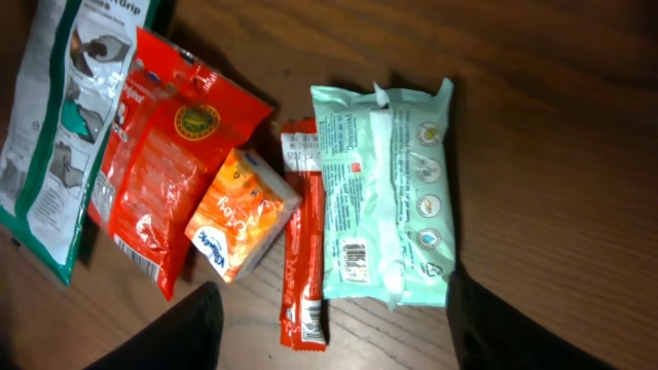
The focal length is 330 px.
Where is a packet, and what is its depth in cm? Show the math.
Location: (389, 230)
Edges: (382, 90), (393, 304)
Apparent span = √((393 − 382)² + (304 − 90)²) = 214 px
True span ≈ 12.5 cm
Depth = focal length × true span / apparent span = 330 × 12.5 / 214 = 19.3 cm
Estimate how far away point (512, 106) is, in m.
0.18
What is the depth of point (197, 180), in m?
0.21
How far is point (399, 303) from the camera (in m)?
0.20
